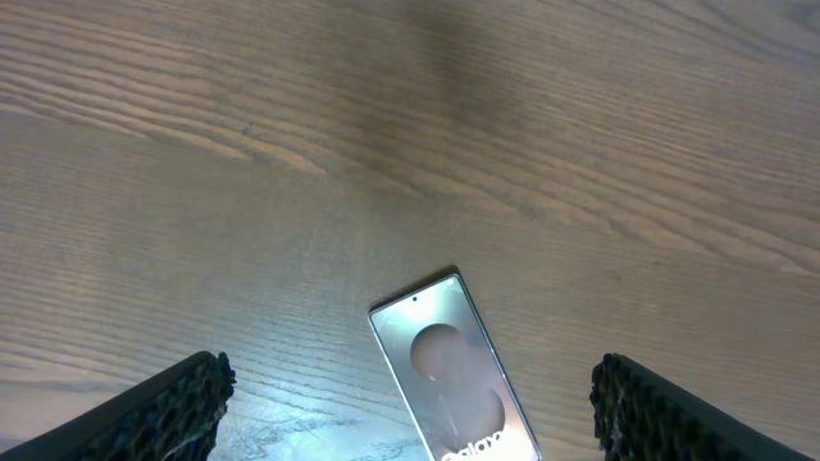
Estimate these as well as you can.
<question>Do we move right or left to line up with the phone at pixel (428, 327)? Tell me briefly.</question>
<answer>right</answer>
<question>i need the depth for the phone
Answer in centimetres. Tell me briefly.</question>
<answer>Around 32.9 cm.</answer>
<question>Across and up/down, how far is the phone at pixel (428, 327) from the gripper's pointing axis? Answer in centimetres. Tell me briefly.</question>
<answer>Move 1.2 cm to the right and 14.1 cm down.</answer>
